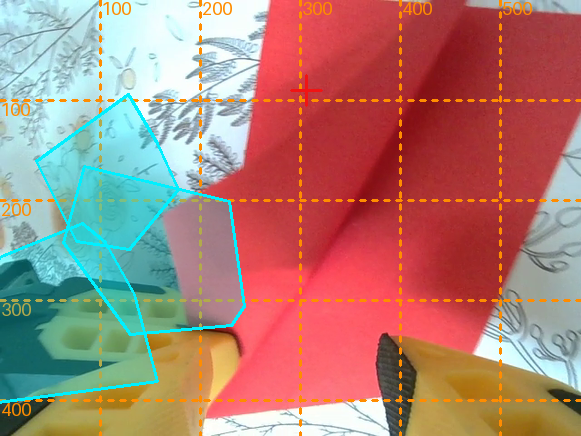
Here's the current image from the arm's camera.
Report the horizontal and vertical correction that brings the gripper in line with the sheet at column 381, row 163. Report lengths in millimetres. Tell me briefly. The offset is 26 millimetres right and 40 millimetres up.
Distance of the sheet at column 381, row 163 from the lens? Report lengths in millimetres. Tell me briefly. I'd estimate 110 millimetres.
